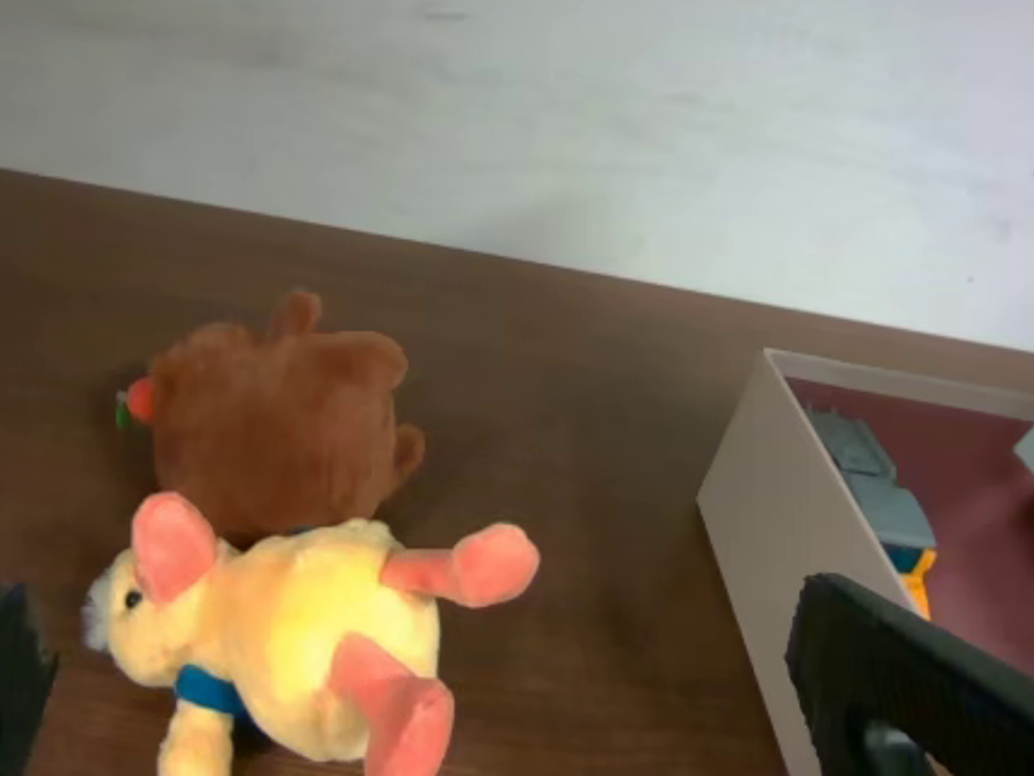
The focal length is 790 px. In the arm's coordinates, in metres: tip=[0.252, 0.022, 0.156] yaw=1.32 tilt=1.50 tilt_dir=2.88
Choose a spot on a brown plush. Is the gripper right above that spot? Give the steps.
Brown plush: pixel (276, 417)
Spot straight below the gripper: below the picture
Gap right in the picture ≈ -0.039 m
Gap up in the picture ≈ 0.172 m
Picture right, in the arm's axes = (cos(yaw), sin(yaw)) = (cos(1.32), sin(1.32)) = (0.248, 0.969)
Picture up, in the arm's axes = (-sin(yaw), cos(yaw)) = (-0.969, 0.248)
Move = gap right × picture right + gap up × picture up = -0.039 × (0.248, 0.969) + 0.172 × (-0.969, 0.248) = (-0.176, 0.005) m
Goal = tip + move = (0.252, 0.022) + (-0.176, 0.005) = (0.076, 0.027) m
Distance to move = √((-0.176)² + 0.005²) = 0.176 m
Lined up (within 0.02 m)? 0.176 ≥ 0.02, so no
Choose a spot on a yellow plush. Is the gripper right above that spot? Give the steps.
Yellow plush: pixel (293, 634)
Spot straight below the gripper: below the picture
Gap right in the picture ≈ -0.019 m
Gap up in the picture ≈ 0.082 m
Picture right, in the arm's axes = (cos(yaw), sin(yaw)) = (cos(1.32), sin(1.32)) = (0.248, 0.969)
Picture up, in the arm's axes = (-sin(yaw), cos(yaw)) = (-0.969, 0.248)
Move = gap right × picture right + gap up × picture up = -0.019 × (0.248, 0.969) + 0.082 × (-0.969, 0.248) = (-0.084, 0.002) m
Goal = tip + move = (0.252, 0.022) + (-0.084, 0.002) = (0.168, 0.024) m
Distance to move = √((-0.084)² + 0.002²) = 0.084 m
Lined up (within 0.02 m)? 0.084 ≥ 0.02, so no
